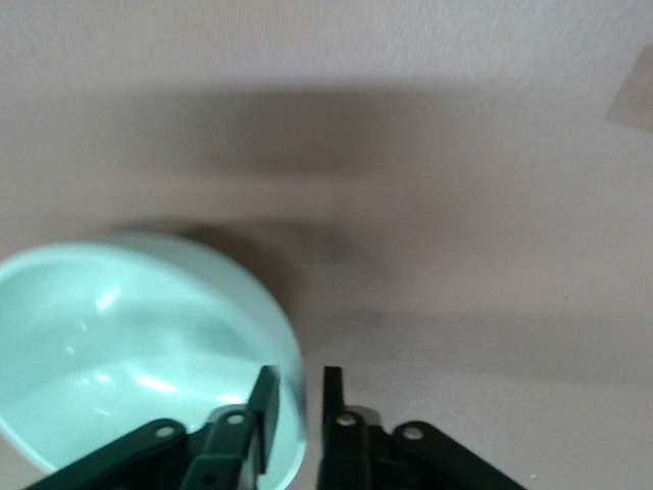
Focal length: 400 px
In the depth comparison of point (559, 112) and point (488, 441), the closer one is point (559, 112).
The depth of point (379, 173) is 15.3 centimetres.
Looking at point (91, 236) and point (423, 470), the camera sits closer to point (423, 470).
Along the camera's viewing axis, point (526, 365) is 18.1 centimetres out.
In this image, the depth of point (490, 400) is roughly 19.2 centimetres.
